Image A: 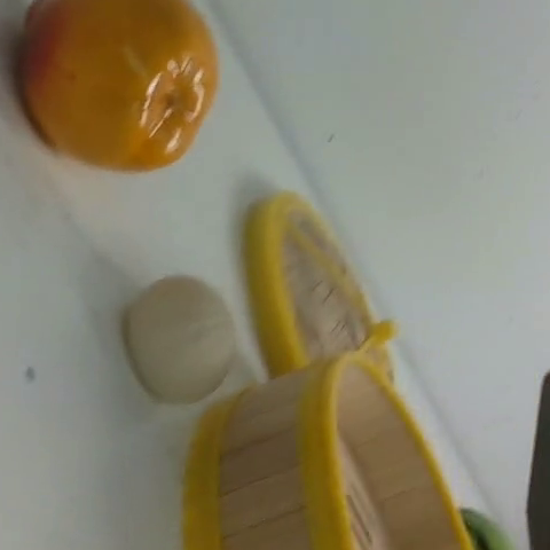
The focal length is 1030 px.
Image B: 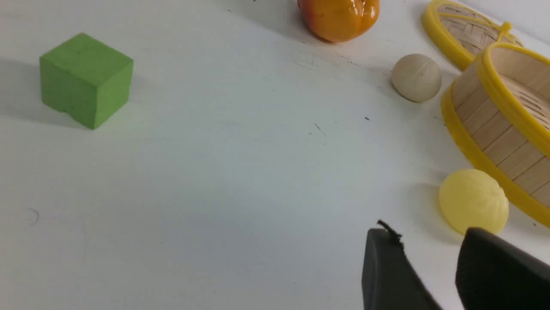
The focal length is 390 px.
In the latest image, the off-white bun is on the right.
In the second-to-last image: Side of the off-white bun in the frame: left.
